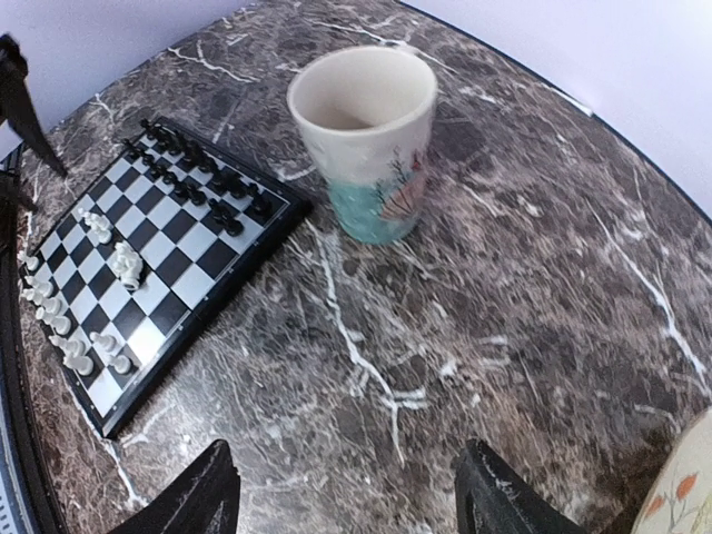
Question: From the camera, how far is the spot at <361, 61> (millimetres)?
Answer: 241 millimetres.

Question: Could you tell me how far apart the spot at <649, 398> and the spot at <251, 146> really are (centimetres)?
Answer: 45.9 centimetres.

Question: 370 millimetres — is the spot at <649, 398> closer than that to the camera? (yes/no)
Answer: Yes.

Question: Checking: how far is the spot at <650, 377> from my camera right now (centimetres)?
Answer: 23.2 centimetres.

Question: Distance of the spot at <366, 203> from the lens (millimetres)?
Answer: 261 millimetres.

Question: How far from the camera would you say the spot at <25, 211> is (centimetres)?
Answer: 44.5 centimetres.

